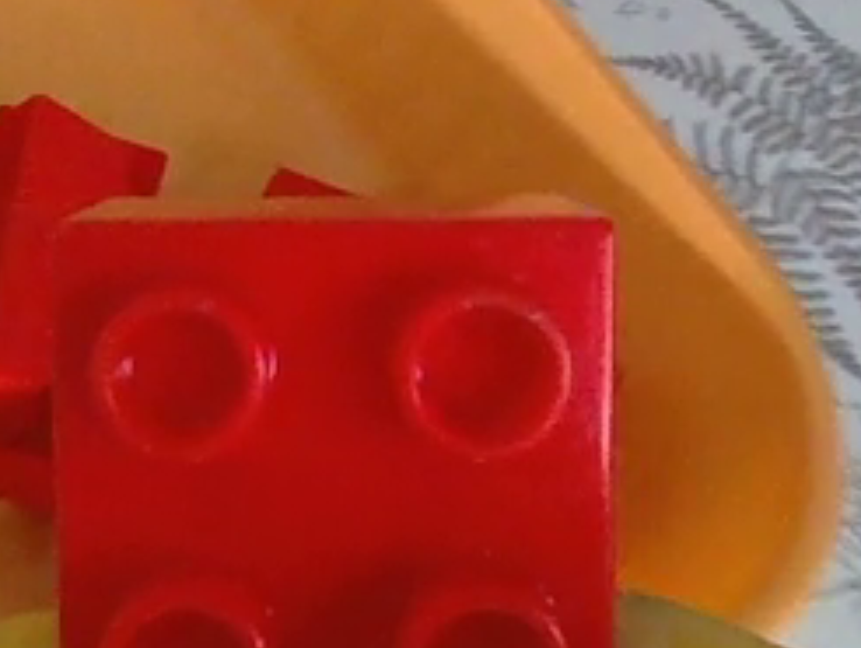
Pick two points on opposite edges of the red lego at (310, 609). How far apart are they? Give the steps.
Real size: about 2.9 cm
Opposite edges: (61, 609), (610, 609)
Apparent size = 610 - 61 = 549 px
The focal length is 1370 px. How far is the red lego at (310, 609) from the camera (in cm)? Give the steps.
Depth = focal length * real size / apparent size = 1370 * 2.9 / 549 = 7.2 cm
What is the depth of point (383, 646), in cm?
7.1
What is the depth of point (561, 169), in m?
0.249
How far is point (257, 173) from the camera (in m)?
0.282
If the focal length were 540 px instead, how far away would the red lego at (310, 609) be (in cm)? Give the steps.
Depth = focal length * real size / apparent size = 540 * 2.9 / 549 = 2.9 cm
